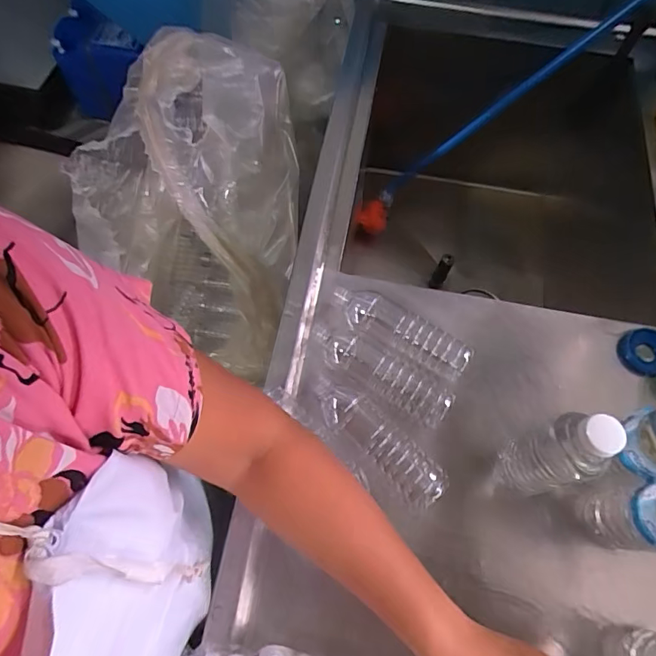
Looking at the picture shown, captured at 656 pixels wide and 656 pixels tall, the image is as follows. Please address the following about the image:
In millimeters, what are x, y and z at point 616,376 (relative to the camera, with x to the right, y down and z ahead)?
(477, 79, 773)

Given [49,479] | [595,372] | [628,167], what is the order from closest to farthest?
[49,479] → [595,372] → [628,167]

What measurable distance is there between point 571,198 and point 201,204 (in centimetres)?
84.6

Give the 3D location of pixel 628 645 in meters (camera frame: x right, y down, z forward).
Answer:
(0.285, 0.301, 0.443)

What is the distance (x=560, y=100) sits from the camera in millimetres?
907

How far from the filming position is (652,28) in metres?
0.806

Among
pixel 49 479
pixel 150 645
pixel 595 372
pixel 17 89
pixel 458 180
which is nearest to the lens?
pixel 49 479

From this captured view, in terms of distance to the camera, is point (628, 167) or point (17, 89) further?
point (17, 89)

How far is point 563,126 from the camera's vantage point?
952 millimetres

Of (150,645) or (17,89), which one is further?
(17,89)

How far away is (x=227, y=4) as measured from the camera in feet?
3.576

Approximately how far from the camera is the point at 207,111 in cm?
78.0

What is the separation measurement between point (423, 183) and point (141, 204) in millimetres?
638

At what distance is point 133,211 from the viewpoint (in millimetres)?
891

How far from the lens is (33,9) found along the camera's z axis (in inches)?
55.72

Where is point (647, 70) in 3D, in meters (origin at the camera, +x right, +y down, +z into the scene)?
(0.568, -0.457, 0.831)

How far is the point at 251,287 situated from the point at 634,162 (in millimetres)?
840

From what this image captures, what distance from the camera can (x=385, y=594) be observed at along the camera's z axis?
345mm

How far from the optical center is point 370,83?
3.305ft

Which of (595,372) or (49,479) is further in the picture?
(595,372)

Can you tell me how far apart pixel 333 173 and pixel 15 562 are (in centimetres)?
124.0

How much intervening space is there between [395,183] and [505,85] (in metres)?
0.307

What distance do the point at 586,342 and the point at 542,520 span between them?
1.175 feet
